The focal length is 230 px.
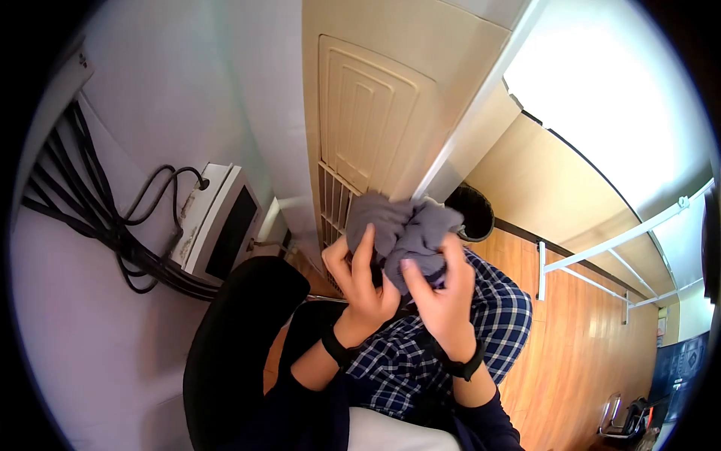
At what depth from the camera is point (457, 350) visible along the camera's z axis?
8.87 inches

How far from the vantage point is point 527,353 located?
3.429 feet

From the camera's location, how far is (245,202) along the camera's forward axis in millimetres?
408

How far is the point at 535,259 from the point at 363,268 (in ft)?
5.322

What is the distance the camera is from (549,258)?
1.356 metres

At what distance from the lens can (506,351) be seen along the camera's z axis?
0.314 metres

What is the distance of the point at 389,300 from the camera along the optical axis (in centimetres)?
23.8

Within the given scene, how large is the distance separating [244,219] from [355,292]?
33.7cm

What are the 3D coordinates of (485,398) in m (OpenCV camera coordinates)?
(0.178, 0.230, 0.259)

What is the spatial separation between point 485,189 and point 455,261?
960 mm

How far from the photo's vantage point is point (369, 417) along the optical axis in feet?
0.769

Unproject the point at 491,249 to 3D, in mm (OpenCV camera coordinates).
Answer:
(753, 26, 1258)

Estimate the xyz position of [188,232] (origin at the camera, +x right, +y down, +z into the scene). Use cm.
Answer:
(-28.7, -2.0, 29.4)

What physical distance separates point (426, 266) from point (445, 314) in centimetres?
5.6

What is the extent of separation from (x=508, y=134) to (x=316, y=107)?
31.97 inches

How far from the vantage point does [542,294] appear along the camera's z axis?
1.161 meters

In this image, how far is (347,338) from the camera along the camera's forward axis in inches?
11.25
